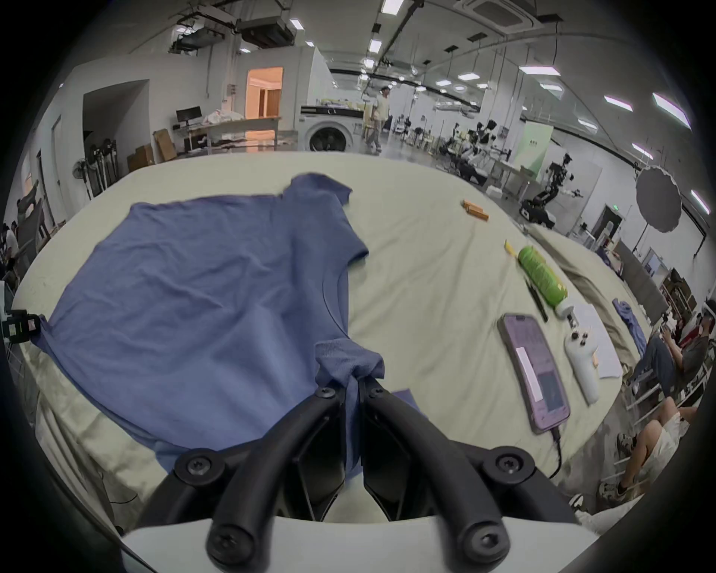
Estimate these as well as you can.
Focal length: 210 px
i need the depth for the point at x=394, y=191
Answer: Its depth is about 54.3 cm.
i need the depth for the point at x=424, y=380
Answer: Its depth is about 18.4 cm.
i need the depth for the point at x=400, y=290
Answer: Its depth is about 26.7 cm.
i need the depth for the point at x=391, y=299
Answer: Its depth is about 25.4 cm.
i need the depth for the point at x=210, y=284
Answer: Its depth is about 22.9 cm.
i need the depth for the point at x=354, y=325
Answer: Its depth is about 22.0 cm.
